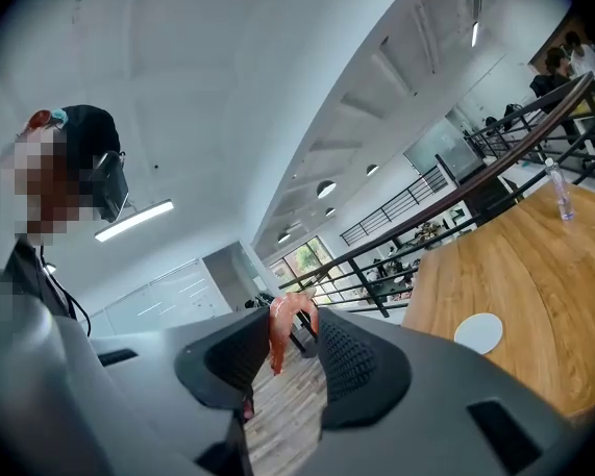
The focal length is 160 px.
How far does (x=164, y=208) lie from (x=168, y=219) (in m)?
1.068

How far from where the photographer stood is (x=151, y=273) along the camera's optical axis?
83.87 inches

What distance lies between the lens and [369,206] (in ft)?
21.448

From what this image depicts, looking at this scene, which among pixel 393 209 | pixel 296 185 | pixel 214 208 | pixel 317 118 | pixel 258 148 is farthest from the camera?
pixel 393 209

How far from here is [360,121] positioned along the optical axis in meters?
3.722

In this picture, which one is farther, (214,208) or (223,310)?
(214,208)

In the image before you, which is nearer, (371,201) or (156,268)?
(156,268)

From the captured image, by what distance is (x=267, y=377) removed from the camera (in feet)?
5.922

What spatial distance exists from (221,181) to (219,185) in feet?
0.333

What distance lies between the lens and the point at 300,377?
1489 mm

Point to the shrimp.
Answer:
(275, 339)

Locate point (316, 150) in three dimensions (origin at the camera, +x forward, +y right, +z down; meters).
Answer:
(3.948, 0.520, -2.390)

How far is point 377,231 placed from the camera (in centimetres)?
657.5

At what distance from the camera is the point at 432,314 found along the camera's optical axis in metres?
0.470

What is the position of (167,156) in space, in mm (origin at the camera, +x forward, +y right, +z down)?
(1766, -1933, -1204)

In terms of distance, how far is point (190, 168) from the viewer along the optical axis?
217.1 centimetres

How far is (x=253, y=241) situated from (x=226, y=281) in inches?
108.35

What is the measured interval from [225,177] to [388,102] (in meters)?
4.956
